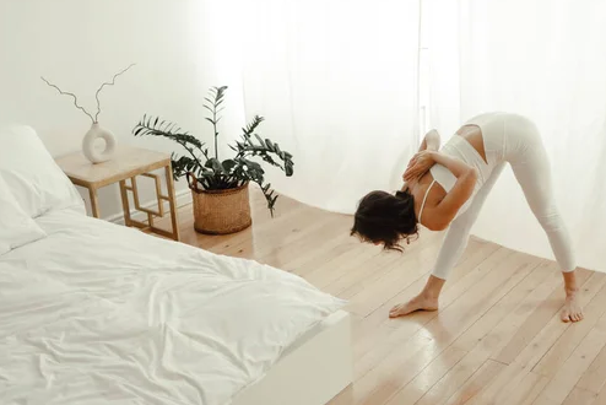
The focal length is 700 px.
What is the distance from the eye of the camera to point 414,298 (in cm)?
305

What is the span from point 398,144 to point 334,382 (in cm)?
181

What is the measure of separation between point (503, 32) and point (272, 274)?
1645 mm

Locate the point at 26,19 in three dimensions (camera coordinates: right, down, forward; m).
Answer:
(-1.36, -0.90, 3.50)

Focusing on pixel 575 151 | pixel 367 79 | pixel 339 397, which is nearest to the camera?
pixel 339 397

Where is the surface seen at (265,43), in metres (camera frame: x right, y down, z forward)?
(-0.23, -0.98, 4.37)

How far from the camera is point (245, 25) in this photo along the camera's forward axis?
14.5ft

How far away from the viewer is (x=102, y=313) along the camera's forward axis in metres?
2.31

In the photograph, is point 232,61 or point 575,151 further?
point 232,61

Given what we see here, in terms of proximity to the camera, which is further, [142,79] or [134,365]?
[142,79]

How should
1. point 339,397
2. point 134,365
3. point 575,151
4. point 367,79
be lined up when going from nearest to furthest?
point 134,365
point 339,397
point 575,151
point 367,79

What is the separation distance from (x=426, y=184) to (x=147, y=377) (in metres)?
1.24

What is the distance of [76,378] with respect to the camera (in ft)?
6.50

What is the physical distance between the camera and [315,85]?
13.8 ft

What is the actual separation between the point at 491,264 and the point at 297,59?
67.7 inches

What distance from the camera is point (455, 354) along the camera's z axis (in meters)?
2.72

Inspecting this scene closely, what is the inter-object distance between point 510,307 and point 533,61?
1.13m

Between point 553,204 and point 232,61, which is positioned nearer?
point 553,204

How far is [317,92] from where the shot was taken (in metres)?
4.22

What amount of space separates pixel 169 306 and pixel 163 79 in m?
2.14

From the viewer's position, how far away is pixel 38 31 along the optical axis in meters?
3.55

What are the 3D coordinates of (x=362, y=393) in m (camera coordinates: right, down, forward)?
(0.21, 0.69, 2.52)

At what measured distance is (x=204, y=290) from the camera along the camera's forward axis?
8.02ft
